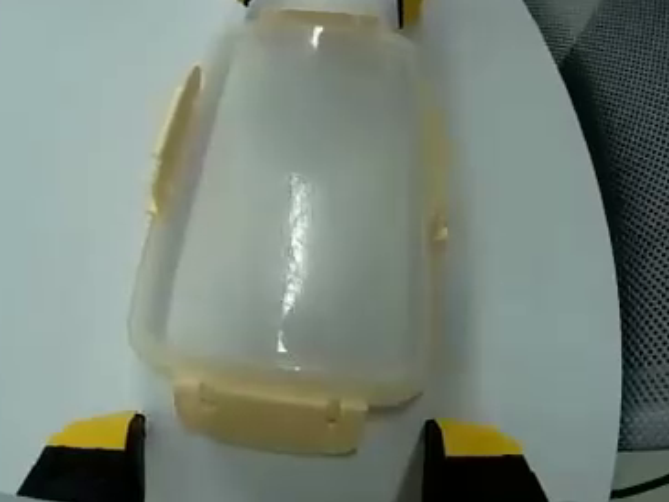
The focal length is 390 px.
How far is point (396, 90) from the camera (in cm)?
17.4
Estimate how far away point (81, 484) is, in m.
0.067
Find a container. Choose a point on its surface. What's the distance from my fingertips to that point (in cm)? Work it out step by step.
Where the fingertips would meet: pixel (282, 390), depth ≈ 12.4 cm
Container: pixel (285, 299), depth ≈ 14.0 cm
Ahead = object depth - fingertip depth = 14.0 - 12.4 = 1.6 cm
Right of the fingertips ≈ 0.1 cm
Down from the fingertips ≈ -2.9 cm
Total distance = √(ahead² + right² + down²) = √(1.6² + 0.1² + (-2.9)²) = 3.3 cm
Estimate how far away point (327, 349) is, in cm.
13.3
